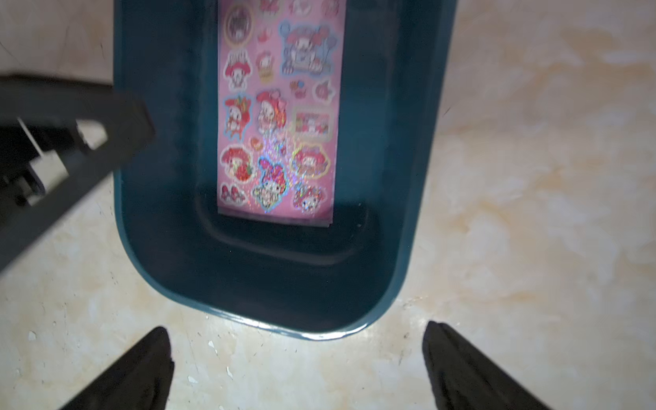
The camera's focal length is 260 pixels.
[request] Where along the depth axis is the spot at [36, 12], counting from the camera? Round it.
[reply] 19 centimeters from the camera.
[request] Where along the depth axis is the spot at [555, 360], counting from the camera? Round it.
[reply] 20 centimeters from the camera.
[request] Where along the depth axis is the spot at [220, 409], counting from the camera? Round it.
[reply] 24 centimeters from the camera.
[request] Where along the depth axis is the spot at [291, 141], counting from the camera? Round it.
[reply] 18 centimeters from the camera.
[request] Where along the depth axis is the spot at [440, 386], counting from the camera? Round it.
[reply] 9 centimeters from the camera.
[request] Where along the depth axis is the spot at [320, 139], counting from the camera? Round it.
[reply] 18 centimeters from the camera.
